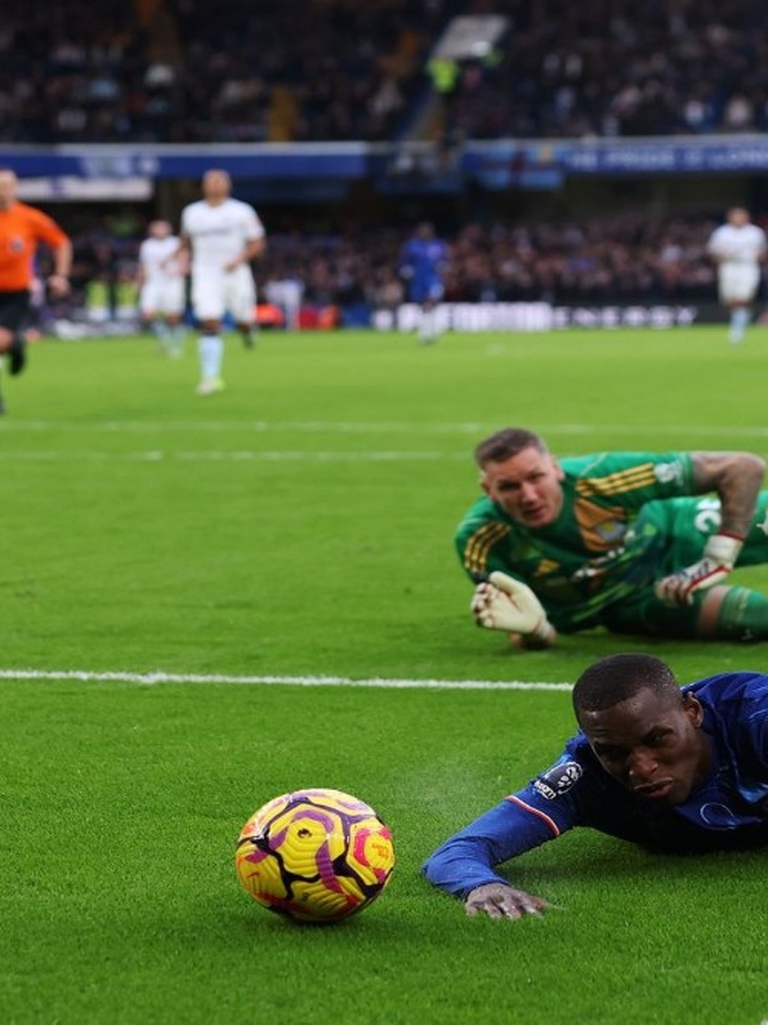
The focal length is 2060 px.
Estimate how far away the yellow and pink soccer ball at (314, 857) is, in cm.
439.8
